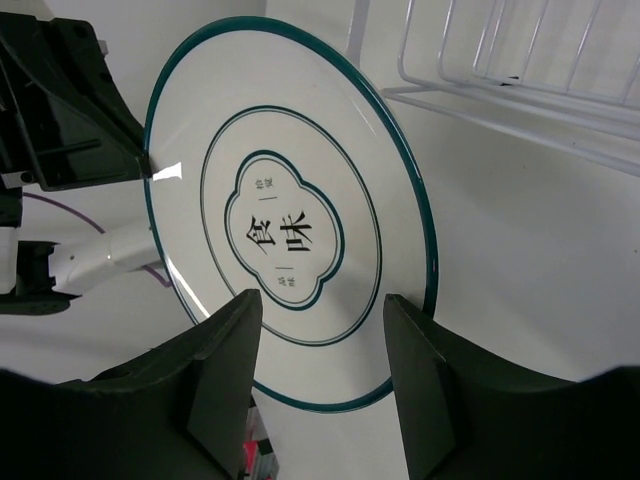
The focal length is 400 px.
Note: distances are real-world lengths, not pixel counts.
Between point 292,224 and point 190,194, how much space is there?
0.240 feet

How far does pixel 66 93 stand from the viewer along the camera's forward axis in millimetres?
224

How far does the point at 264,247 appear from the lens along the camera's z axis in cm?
18.5

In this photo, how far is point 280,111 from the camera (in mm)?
151

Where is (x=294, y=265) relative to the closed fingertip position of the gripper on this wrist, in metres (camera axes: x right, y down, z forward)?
(-0.012, -0.012, 0.026)

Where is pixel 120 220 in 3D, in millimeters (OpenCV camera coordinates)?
(-444, -52, 840)

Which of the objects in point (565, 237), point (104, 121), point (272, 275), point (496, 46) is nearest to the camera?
point (272, 275)

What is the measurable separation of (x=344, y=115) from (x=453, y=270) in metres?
0.232

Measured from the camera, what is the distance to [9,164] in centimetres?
23.8

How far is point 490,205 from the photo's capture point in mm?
294

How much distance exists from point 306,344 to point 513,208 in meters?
0.185

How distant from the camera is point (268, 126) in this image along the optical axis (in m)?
0.159

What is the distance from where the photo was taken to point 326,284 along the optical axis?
0.540 feet

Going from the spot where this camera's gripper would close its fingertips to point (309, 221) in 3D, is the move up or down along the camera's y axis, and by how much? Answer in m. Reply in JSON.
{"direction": "up", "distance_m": 0.031}

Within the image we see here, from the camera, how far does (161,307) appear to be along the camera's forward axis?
3.303 ft

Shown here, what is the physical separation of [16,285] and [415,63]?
1.789 ft

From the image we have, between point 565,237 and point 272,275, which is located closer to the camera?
point 272,275

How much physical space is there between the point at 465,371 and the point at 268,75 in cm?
12.5

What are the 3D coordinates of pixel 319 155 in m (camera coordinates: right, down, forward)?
(-0.003, -0.033, 0.146)

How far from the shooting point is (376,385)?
0.519 ft

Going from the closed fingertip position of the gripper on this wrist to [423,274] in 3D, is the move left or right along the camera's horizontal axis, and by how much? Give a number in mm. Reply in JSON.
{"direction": "right", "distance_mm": 34}

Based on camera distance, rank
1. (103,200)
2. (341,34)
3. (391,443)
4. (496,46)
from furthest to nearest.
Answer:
(103,200)
(341,34)
(391,443)
(496,46)

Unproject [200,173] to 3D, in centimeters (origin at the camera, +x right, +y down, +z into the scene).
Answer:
(-6.4, -3.6, 19.8)

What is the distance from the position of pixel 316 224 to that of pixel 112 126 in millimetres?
148

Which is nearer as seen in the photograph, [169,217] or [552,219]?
[169,217]

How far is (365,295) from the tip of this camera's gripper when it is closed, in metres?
0.018
